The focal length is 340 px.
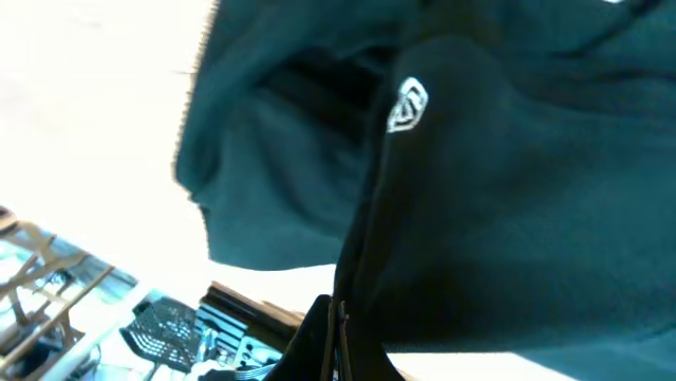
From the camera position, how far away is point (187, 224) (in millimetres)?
291

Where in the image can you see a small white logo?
(407, 106)

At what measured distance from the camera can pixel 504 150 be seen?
144 millimetres

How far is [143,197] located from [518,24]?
0.291 meters

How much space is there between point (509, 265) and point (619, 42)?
9.8 cm

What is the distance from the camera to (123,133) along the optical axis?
0.256 metres

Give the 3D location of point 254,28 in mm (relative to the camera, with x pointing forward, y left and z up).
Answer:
(144, 36, 69)

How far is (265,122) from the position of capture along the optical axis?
157mm

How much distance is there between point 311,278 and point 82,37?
0.230 m

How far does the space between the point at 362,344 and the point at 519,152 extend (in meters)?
0.115

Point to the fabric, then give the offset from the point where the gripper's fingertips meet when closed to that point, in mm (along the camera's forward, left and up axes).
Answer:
(507, 191), offset (53, -74, 34)

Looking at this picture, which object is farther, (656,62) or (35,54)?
(35,54)

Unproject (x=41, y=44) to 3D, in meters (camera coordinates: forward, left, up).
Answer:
(0.234, 0.205, 0.101)

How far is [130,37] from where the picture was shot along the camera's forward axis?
0.209 m

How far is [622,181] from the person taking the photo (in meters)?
0.141

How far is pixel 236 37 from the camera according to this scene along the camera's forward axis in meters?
0.148

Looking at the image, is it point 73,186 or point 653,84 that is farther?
point 73,186

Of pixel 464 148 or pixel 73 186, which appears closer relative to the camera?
pixel 464 148

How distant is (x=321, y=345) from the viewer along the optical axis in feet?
0.219
